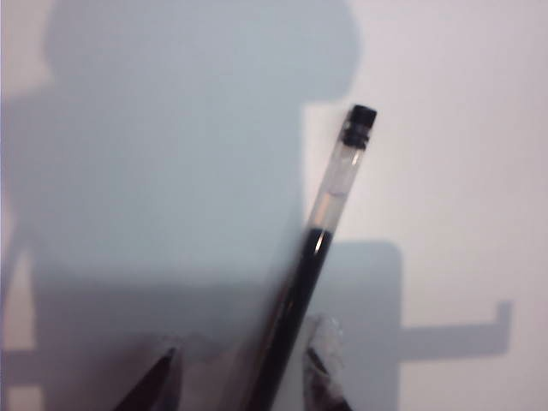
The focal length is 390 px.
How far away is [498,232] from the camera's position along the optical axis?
12.6 centimetres

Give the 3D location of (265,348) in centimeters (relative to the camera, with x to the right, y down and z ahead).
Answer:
(-0.4, 4.6, 12.4)

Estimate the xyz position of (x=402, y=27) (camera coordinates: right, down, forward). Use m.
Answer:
(0.036, -0.051, 0.114)

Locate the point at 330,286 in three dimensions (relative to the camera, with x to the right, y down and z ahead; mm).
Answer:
(17, 26, 124)

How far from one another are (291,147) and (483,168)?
2.39 inches

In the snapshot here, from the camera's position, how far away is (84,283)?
0.117 m

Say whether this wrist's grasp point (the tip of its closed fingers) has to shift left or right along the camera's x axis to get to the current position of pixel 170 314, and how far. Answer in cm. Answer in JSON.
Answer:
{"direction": "left", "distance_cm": 2.4}

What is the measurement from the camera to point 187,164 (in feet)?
0.375

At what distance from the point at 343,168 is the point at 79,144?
3.03 inches

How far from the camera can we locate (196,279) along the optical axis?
120 millimetres

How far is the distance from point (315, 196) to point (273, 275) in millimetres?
28

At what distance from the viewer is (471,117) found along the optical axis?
0.120m

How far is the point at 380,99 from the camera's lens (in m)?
0.117

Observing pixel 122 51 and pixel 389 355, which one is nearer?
pixel 122 51

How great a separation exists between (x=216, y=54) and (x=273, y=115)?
2.3cm

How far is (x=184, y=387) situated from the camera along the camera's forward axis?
125 mm

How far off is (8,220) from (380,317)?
0.381 feet

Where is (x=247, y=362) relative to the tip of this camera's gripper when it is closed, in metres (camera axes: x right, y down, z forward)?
(-0.001, 0.014, 0.029)

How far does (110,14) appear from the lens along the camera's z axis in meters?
0.107

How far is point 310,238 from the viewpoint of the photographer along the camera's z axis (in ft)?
0.390

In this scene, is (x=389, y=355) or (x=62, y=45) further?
(x=389, y=355)

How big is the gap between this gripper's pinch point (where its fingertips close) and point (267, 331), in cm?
2.9

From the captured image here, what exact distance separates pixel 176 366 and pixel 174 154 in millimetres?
57

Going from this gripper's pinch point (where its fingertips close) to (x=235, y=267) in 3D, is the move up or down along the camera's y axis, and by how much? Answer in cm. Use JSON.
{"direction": "up", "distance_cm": 1.8}
